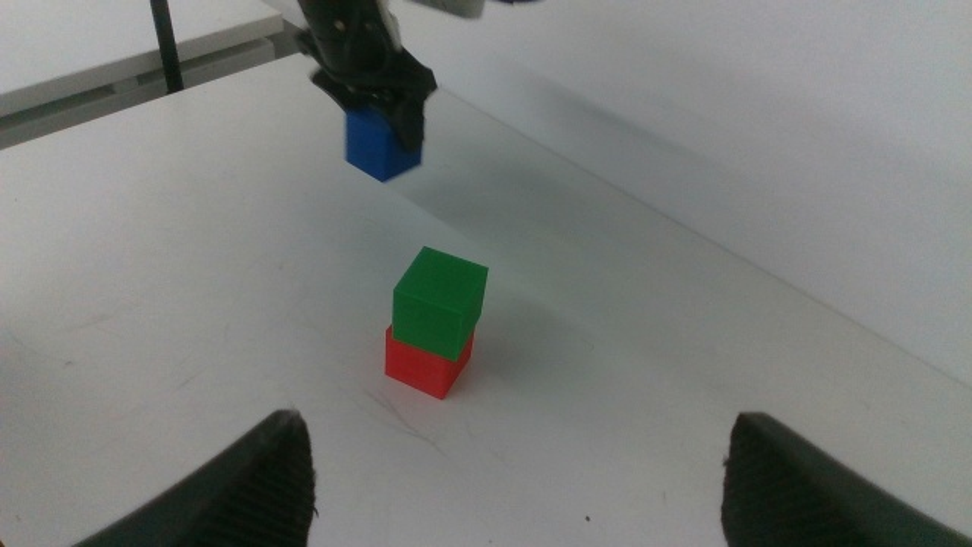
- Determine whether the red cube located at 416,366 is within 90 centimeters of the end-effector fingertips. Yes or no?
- Yes.
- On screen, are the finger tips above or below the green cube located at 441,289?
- Below.
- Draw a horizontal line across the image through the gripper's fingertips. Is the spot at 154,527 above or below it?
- Below.
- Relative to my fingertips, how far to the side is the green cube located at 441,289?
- Left by 37 millimeters.
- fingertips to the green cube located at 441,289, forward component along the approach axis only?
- About 335 millimeters.
